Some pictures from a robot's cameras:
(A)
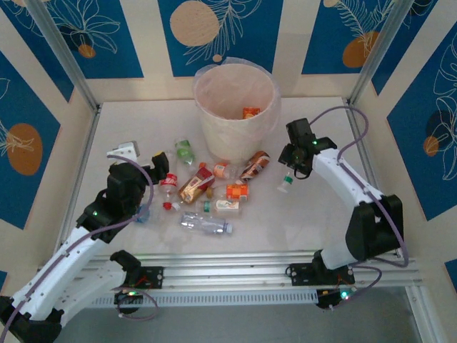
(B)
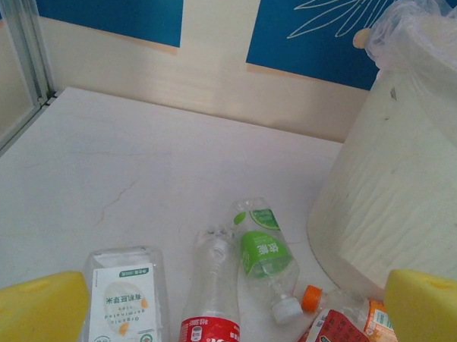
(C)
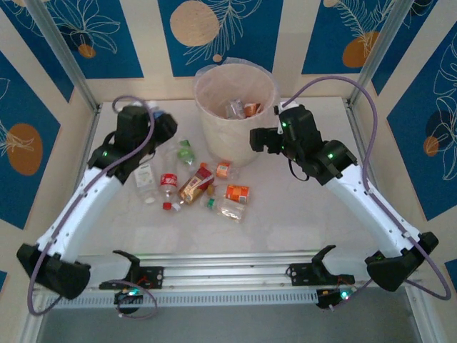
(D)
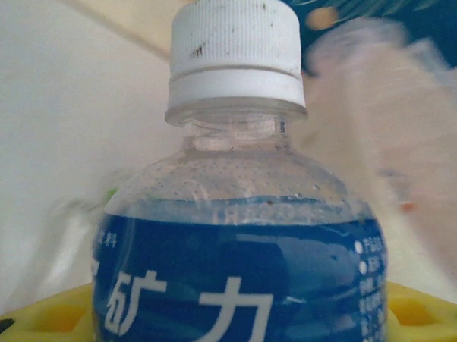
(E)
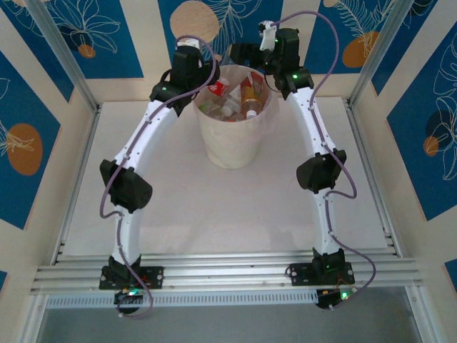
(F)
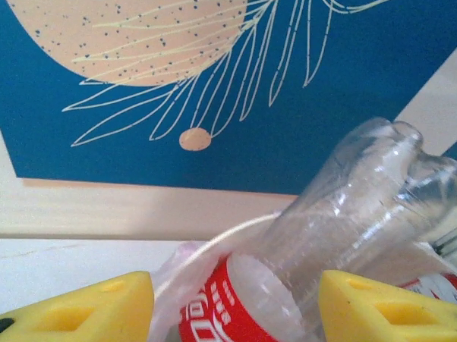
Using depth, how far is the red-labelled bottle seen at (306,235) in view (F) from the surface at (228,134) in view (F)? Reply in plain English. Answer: 8.0 inches or so.
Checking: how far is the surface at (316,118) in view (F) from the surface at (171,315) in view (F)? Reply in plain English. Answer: 10.2 inches or so.
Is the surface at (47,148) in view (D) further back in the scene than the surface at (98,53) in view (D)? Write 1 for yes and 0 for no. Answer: 0
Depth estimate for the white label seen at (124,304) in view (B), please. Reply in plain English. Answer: Its depth is about 11.4 inches.
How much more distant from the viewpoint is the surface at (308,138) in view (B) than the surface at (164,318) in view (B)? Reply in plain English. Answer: Approximately 13.9 inches.
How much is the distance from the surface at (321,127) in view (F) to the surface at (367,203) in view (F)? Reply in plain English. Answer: I'd say 8.9 inches.
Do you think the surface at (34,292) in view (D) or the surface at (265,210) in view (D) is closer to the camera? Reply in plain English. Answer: Pretty sure it's the surface at (265,210) in view (D).
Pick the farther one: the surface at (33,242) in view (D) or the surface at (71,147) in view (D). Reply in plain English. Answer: The surface at (71,147) in view (D) lies farther out.
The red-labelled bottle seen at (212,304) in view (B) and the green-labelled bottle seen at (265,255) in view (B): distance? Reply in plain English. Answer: Straight line: 3.4 inches.
